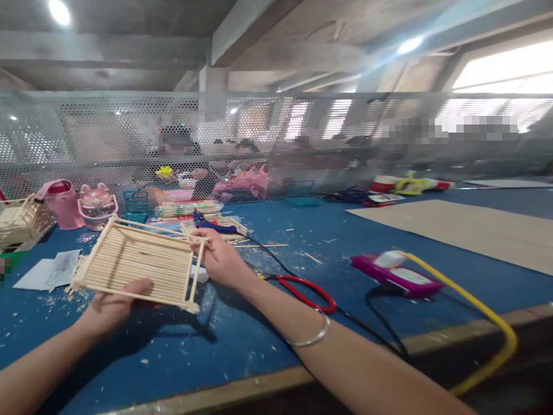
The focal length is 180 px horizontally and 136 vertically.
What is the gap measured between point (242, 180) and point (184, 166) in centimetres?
37.8

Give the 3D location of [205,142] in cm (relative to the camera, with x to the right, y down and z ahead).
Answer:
(-121.9, -173.4, 353.7)

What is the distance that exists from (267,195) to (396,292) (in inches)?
21.38

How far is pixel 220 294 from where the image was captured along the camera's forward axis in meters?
0.332

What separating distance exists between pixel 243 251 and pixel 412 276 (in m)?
0.272

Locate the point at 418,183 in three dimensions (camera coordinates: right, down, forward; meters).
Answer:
(0.512, -0.136, 1.191)

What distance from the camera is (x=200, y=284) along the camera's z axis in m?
0.333

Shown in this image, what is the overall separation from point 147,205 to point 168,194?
0.205 m

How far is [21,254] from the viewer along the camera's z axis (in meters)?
0.225

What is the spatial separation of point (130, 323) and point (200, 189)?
62.1 cm

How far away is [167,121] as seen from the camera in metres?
4.383

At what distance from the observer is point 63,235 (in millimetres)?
327

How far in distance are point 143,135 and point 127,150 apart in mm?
1438

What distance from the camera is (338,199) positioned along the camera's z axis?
0.999 meters

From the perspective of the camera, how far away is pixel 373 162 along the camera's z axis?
6.278 ft

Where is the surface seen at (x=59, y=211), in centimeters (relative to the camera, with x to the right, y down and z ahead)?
(-57.2, 2.1, 31.4)

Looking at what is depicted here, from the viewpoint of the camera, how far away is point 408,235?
74.7 cm

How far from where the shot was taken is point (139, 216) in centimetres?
51.2
